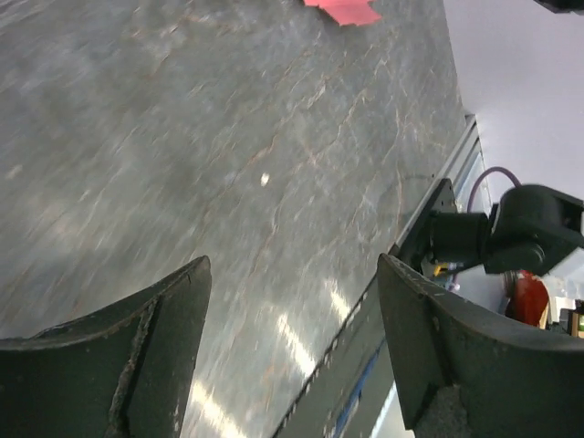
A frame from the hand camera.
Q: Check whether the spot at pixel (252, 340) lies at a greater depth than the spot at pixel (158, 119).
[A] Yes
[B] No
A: A
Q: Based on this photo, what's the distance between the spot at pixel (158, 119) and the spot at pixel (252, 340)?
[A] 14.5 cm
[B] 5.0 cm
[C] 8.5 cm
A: A
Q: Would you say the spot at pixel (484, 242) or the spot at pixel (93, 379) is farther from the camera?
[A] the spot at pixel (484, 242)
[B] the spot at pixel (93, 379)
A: A
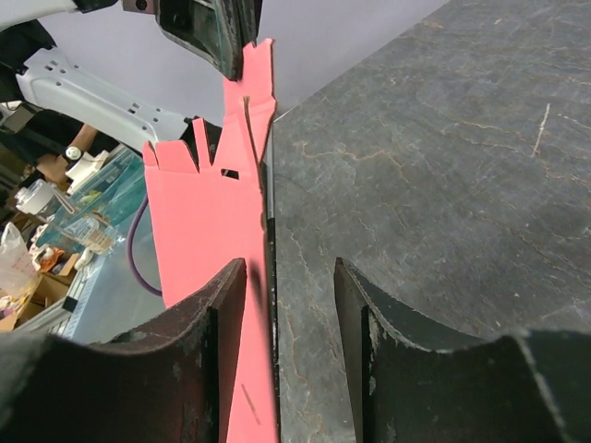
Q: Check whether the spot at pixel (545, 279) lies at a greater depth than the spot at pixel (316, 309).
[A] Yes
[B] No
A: B
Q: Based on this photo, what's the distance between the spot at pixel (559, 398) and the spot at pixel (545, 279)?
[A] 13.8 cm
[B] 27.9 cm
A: B
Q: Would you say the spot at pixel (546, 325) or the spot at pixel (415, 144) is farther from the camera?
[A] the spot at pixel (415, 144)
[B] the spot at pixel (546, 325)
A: A
